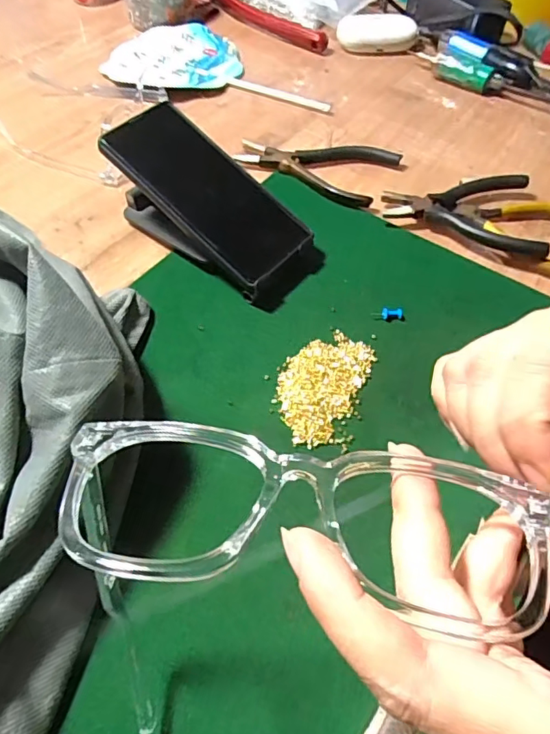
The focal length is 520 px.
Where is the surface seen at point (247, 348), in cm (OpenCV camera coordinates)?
(-2.0, -1.4, 36.1)

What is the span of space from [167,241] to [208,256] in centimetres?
4.8

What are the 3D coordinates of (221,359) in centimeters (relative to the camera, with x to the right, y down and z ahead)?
(-3.7, -0.5, 35.5)

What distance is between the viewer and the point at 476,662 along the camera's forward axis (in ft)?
0.393

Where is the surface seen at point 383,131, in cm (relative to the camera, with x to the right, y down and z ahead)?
(10.8, -23.6, 51.2)

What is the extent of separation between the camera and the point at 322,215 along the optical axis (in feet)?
1.443

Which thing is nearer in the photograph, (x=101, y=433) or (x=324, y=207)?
(x=101, y=433)

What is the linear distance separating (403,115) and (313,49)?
0.511 ft

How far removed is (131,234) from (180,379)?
153 millimetres

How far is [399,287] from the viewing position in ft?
1.296

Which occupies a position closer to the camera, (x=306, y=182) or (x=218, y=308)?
(x=218, y=308)

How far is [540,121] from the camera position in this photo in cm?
53.5

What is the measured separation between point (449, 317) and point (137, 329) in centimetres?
22.2

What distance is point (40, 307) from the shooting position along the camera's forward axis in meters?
0.247

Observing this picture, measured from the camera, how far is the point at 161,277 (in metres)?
0.397

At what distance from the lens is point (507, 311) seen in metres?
0.380

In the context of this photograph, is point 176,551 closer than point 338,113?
Yes

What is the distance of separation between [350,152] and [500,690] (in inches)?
17.67

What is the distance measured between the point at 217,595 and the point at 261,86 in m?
0.505

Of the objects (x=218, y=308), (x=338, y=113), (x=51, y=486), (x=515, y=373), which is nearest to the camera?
(x=515, y=373)

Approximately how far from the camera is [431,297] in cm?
39.1

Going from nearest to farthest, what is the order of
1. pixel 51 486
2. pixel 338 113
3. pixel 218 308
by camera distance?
pixel 51 486
pixel 218 308
pixel 338 113

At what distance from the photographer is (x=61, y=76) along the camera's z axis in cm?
55.8
